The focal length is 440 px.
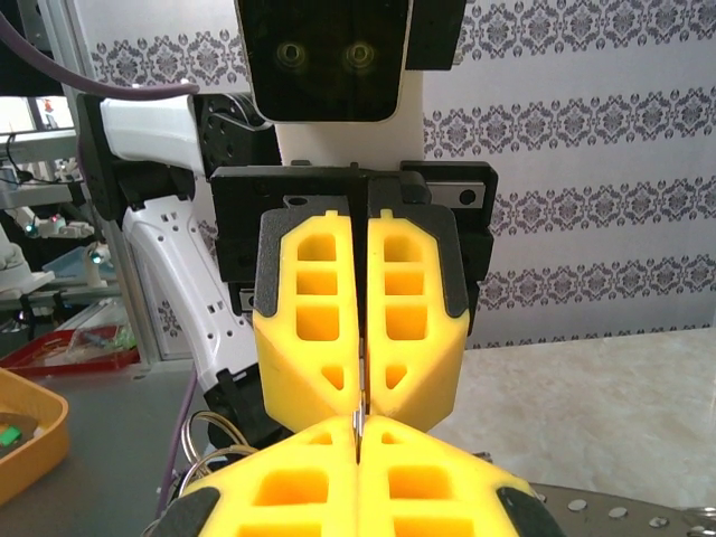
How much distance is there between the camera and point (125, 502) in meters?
0.470

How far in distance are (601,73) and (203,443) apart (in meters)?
0.757

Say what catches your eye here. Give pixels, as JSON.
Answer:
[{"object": "keyring", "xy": [358, 418]}, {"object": "orange tray", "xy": [22, 439]}]

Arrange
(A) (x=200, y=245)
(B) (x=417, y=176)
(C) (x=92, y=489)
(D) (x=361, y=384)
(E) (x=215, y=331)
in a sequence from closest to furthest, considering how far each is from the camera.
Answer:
(D) (x=361, y=384)
(B) (x=417, y=176)
(E) (x=215, y=331)
(A) (x=200, y=245)
(C) (x=92, y=489)

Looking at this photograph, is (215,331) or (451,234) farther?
(215,331)

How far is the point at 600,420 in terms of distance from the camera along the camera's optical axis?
530mm

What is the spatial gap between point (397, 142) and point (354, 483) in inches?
4.68

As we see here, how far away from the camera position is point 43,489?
1.628 ft

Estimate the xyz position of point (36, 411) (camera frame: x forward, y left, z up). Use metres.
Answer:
(0.568, 0.420, -0.180)

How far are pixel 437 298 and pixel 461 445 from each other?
0.455m

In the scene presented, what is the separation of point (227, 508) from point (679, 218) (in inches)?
34.02

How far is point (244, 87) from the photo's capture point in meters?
0.628

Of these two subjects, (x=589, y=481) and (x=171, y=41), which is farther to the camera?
(x=171, y=41)

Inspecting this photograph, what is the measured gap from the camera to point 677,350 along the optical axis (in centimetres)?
65.5

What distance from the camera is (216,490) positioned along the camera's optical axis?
6.3cm

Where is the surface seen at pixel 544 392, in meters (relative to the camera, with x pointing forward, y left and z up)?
(0.592, -0.252, -0.161)

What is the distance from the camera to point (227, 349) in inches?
16.56

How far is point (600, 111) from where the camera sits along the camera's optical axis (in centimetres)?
65.8
